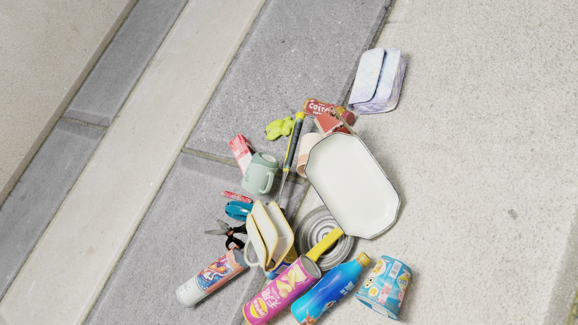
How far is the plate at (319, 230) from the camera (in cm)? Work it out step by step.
Edge pixels: (302, 219), (342, 261)
Real size ≈ 15.1 cm
Size in pixels = √((342 - 302)² + (261 - 219)²) = 58 px
Focal length ≈ 410 px
Depth = focal length · real size / size in pixels = 410 · 15.1 / 58 = 106.7 cm
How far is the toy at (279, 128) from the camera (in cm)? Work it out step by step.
Edge pixels: (265, 132), (294, 123)
Real size ≈ 9.7 cm
Size in pixels = √((294 - 265)² + (132 - 123)²) = 30 px
Depth = focal length · real size / size in pixels = 410 · 9.7 / 30 = 132.6 cm
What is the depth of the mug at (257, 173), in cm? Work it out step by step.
Edge pixels: (269, 153), (251, 194)
Real size ≈ 12.6 cm
Size in pixels = √((269 - 251)² + (194 - 153)²) = 45 px
Depth = focal length · real size / size in pixels = 410 · 12.6 / 45 = 114.8 cm
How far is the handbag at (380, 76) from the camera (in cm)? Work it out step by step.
Edge pixels: (386, 48), (370, 114)
Real size ≈ 19.1 cm
Size in pixels = √((386 - 370)² + (114 - 48)²) = 68 px
Depth = focal length · real size / size in pixels = 410 · 19.1 / 68 = 115.2 cm
